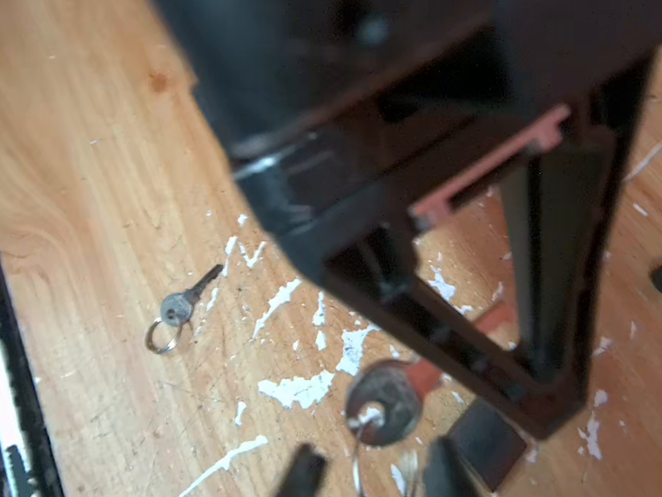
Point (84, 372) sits 0.274 meters from the camera.
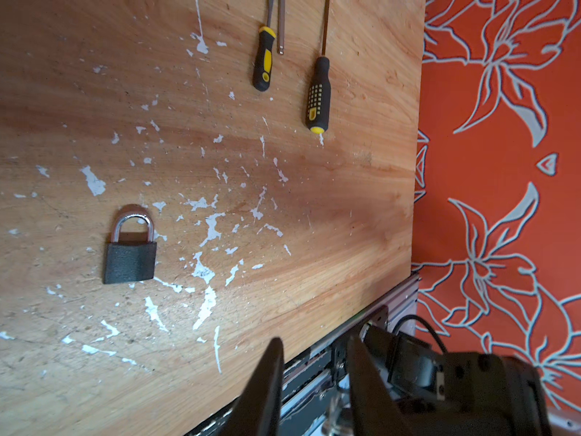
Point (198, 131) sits 0.235 meters from the camera.
